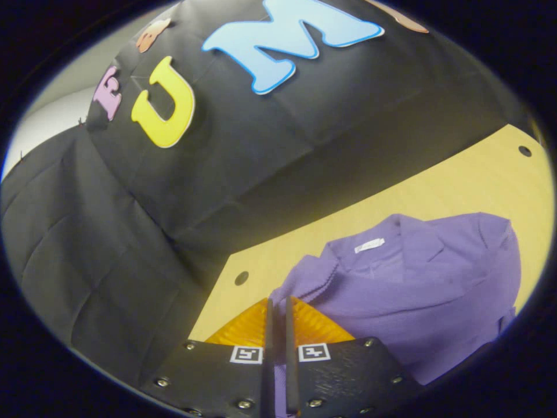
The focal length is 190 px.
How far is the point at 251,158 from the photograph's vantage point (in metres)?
0.450

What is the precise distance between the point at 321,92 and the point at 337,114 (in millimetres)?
63

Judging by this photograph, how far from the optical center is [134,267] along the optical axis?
0.674m

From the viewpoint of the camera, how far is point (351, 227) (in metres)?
0.381

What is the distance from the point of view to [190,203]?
61.1 cm

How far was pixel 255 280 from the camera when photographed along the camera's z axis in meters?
0.430

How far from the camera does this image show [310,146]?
0.393 m

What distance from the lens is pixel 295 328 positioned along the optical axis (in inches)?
3.32

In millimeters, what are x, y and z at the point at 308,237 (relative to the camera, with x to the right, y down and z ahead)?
(74, 79, 453)

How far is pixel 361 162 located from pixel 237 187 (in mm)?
337

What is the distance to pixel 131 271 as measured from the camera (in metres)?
0.659

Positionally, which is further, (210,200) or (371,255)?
(210,200)

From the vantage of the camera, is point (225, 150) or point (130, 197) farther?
point (130, 197)

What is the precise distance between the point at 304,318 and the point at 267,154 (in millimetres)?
405

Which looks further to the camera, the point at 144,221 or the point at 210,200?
the point at 144,221

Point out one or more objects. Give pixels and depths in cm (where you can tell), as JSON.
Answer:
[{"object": "purple collared garment", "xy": [415, 290], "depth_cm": 16.0}, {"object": "wooden table", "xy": [474, 179]}]

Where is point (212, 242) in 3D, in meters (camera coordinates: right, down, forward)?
(-0.270, 0.157, 0.721)

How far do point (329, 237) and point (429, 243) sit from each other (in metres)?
0.225
